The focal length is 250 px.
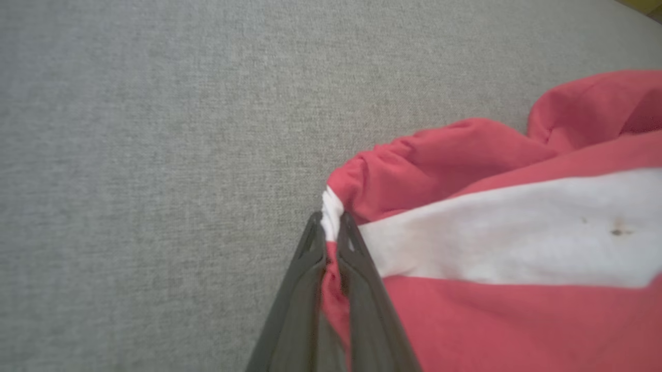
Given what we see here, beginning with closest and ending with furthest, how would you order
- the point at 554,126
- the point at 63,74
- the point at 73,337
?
the point at 73,337, the point at 63,74, the point at 554,126

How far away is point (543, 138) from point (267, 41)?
0.147m

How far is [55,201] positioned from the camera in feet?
0.273

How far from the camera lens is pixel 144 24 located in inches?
4.36

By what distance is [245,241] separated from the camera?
9.4 cm

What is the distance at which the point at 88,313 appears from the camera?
0.255ft

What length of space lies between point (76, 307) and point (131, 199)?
1.51 inches

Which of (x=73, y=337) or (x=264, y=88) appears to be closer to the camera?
(x=73, y=337)

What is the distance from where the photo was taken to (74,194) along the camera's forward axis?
0.085 meters

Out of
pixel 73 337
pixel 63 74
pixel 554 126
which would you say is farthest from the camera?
pixel 554 126

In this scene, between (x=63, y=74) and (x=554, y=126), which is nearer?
(x=63, y=74)

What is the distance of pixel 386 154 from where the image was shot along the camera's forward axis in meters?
0.100

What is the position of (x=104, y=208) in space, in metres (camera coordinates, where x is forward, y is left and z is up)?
(0.086, 0.080, -0.004)

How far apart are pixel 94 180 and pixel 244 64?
0.252 ft

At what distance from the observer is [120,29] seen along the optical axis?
0.353ft

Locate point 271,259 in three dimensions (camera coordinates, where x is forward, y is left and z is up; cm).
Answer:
(9.5, 2.2, -2.4)

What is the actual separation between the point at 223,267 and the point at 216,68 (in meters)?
0.087

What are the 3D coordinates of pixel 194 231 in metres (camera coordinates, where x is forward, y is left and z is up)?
(0.091, 0.050, -0.013)

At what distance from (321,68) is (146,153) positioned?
0.086 meters

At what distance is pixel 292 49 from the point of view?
12.4cm

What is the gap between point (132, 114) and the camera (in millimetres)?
97

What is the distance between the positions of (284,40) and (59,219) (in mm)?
119

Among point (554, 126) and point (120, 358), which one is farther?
point (554, 126)
